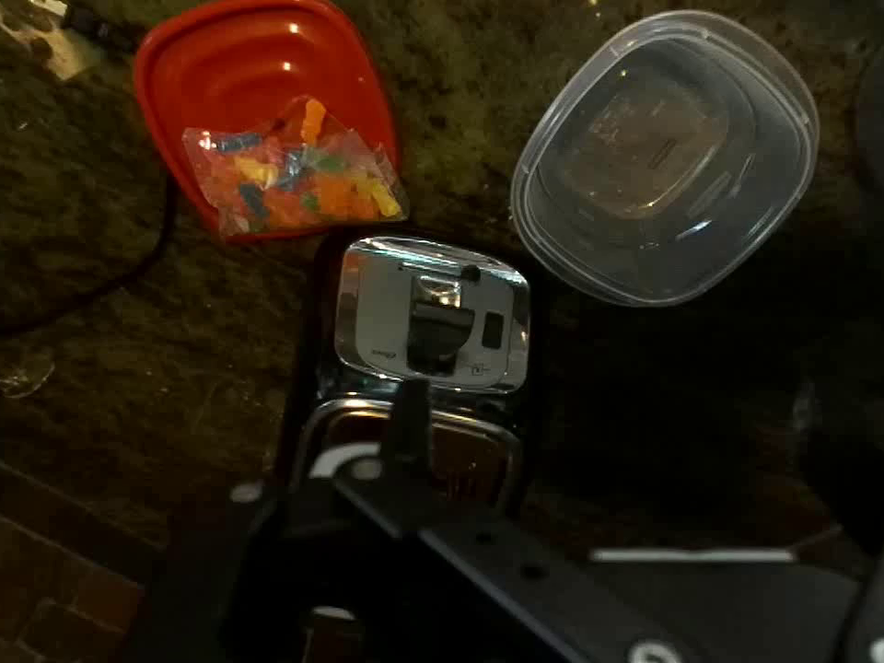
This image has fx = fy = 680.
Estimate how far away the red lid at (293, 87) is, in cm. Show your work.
True size: about 15.2 cm
Edge pixels: (154, 137), (371, 61)
Apparent size = sqrt((371 - 154)^2 + (137 - 61)^2) = 230 px
Distance = focal length * true size / apparent size = 680 * 15.2 / 230 = 44.9 cm
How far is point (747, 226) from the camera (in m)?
0.426
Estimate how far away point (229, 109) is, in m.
0.445
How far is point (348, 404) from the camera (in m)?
0.377
